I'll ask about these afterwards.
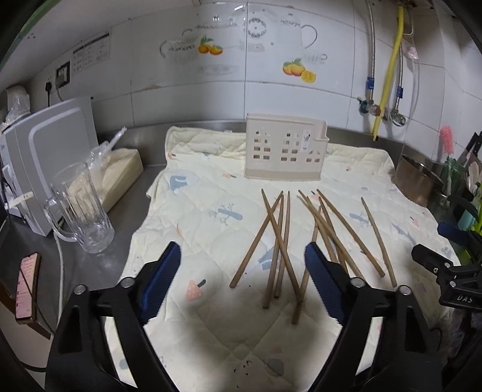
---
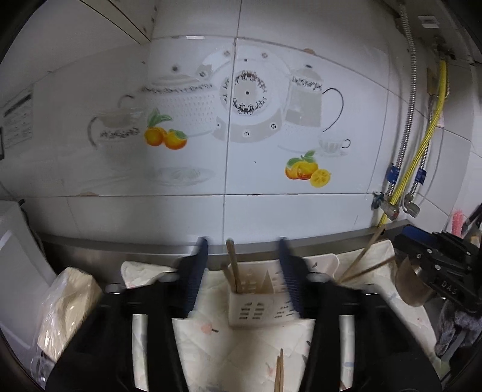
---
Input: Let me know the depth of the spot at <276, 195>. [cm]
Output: 32.9
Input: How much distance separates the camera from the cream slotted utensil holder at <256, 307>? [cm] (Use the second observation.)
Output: 24.6
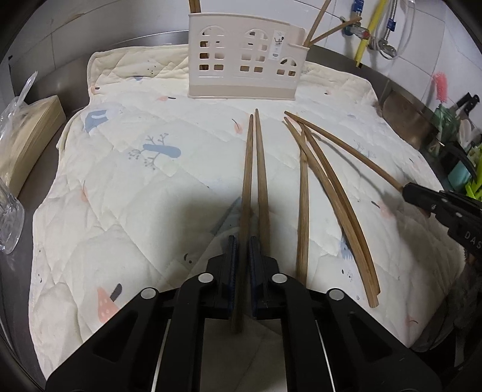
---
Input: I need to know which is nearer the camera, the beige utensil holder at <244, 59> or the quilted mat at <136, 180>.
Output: quilted mat
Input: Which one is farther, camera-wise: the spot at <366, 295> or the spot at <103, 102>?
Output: spot at <103, 102>
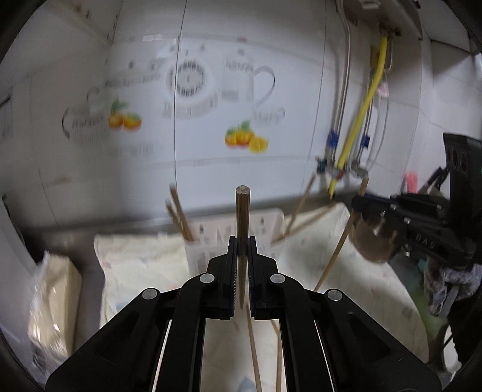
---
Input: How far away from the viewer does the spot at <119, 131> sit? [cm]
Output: 26.6
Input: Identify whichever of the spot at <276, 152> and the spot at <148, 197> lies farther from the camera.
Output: spot at <276, 152>
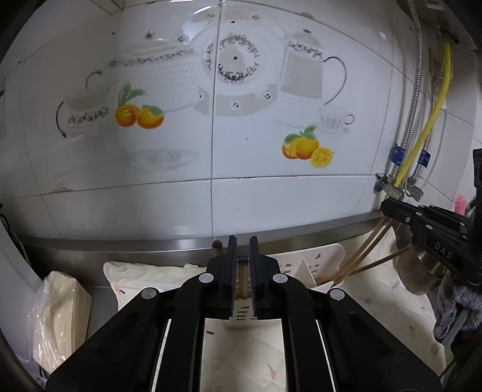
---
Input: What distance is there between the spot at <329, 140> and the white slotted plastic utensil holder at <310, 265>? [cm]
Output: 21.0
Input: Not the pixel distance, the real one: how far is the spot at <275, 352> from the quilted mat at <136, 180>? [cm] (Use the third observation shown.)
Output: 17.6
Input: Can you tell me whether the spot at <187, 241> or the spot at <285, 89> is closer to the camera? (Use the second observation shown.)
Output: spot at <285, 89>
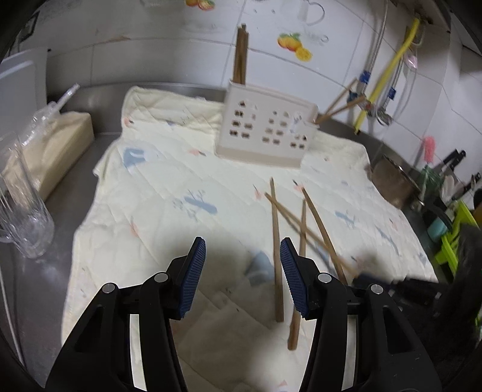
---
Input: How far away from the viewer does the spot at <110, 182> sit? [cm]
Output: 21.9
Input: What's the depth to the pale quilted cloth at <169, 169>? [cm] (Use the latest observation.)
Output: 28.2
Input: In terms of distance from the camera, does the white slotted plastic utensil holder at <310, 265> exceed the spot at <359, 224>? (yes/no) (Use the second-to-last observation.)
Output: No
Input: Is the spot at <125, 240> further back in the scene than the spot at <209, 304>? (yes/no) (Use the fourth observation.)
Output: Yes
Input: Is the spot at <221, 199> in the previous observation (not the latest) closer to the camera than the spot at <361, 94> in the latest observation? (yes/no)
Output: Yes
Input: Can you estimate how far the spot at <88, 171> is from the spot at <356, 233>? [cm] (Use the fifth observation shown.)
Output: 56.0
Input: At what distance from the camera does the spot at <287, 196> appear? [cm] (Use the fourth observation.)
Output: 50.1
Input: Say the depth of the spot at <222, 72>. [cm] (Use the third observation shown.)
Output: 23.6
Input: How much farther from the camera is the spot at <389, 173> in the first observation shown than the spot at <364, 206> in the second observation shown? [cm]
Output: 10.9
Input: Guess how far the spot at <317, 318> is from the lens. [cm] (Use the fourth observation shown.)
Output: 6.0
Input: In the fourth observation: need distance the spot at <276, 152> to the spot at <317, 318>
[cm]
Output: 39.2
